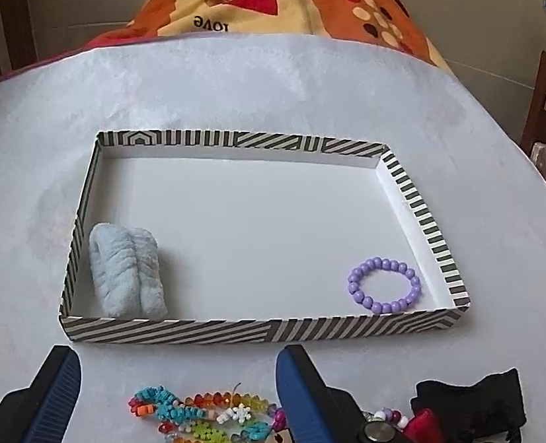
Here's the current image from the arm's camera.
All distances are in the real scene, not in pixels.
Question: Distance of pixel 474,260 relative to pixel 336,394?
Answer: ~15.1 in.

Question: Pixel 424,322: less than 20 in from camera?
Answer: Yes.

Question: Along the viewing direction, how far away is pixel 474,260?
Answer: ~16.3 in.

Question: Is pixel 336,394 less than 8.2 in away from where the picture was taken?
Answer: Yes.

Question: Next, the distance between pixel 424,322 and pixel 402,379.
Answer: ~2.0 in.

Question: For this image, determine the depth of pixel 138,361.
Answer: ~10.3 in.

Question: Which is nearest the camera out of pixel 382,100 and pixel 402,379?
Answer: Pixel 402,379.

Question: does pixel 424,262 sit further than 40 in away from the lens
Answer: No.

